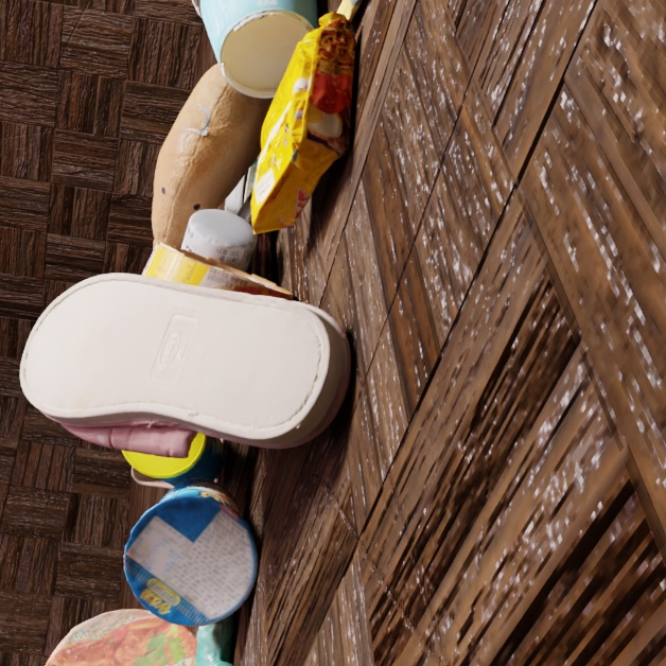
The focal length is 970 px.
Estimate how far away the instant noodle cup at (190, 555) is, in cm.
75.9
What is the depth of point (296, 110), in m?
0.629
